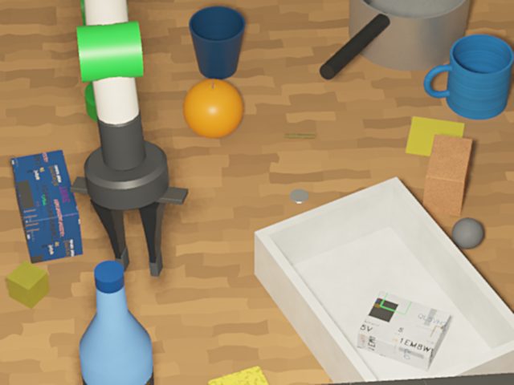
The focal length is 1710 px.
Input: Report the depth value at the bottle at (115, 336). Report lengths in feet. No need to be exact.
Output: 6 ft
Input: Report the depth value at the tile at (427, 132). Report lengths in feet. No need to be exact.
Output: 8 ft
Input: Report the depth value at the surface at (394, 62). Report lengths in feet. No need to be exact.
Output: 8 ft
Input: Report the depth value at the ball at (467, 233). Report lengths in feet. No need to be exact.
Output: 7 ft
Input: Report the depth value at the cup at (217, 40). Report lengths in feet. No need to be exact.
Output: 8 ft
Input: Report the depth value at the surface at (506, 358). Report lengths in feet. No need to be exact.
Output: 6 ft
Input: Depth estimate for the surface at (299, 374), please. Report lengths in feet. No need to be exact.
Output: 7 ft
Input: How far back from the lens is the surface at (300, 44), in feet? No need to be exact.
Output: 8 ft
